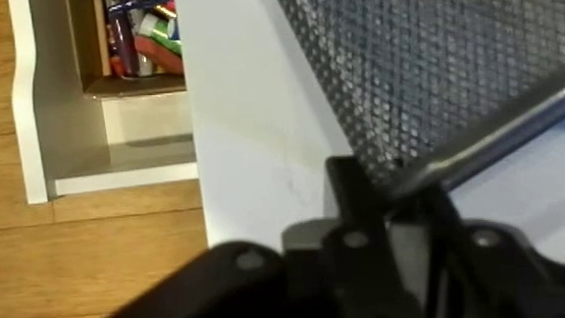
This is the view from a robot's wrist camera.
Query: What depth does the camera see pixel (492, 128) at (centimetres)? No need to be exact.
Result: 14 centimetres.
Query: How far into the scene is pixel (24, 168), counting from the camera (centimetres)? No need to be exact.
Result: 58 centimetres.
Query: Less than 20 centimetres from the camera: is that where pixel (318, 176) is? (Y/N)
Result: N.
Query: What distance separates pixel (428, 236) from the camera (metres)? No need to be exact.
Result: 0.14 metres.
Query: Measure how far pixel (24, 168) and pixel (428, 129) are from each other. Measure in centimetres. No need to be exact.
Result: 49 centimetres.
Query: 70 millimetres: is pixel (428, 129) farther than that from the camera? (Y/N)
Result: Y.
